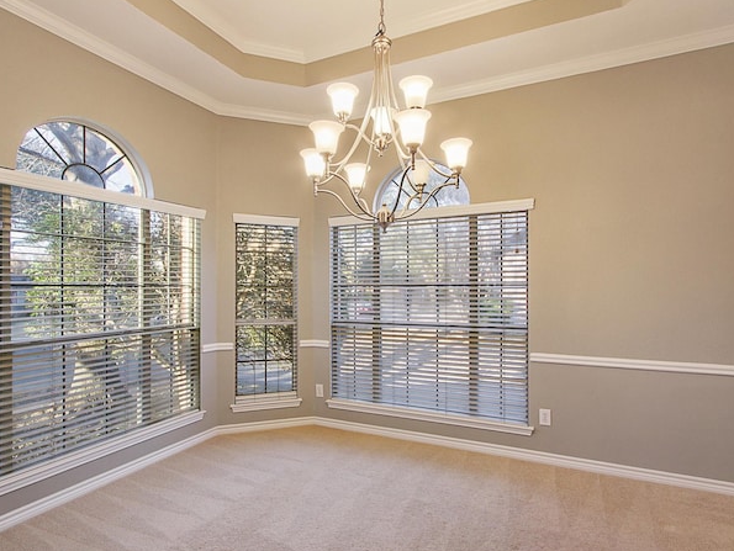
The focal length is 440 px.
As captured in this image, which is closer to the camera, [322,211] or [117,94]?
[117,94]

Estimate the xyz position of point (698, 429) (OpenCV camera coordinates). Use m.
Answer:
(2.16, 1.00, 2.88)

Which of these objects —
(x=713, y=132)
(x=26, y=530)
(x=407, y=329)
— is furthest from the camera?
(x=407, y=329)

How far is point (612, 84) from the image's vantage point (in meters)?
3.10

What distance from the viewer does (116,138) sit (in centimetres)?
310

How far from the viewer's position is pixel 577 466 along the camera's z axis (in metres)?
3.19

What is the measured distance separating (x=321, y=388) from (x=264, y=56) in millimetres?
2912

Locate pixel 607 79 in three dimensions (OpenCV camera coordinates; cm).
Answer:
(170, -139, 311)

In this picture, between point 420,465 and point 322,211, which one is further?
point 322,211

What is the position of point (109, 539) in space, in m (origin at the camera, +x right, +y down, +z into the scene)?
(-1.36, 1.40, 2.32)

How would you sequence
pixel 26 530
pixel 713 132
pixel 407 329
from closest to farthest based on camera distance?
pixel 26 530 → pixel 713 132 → pixel 407 329

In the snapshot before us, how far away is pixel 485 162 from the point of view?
3487 mm

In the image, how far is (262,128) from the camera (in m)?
3.98

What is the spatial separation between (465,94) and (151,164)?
2519 millimetres

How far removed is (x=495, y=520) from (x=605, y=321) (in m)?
1.57

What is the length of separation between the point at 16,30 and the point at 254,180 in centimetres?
186

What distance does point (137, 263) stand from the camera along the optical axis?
3199 millimetres

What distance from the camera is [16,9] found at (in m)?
2.43

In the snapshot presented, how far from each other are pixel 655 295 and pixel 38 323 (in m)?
3.92

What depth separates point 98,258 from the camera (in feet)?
9.56

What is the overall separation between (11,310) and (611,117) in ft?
13.2

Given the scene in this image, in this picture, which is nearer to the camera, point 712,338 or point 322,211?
point 712,338

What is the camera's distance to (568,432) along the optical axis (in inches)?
127
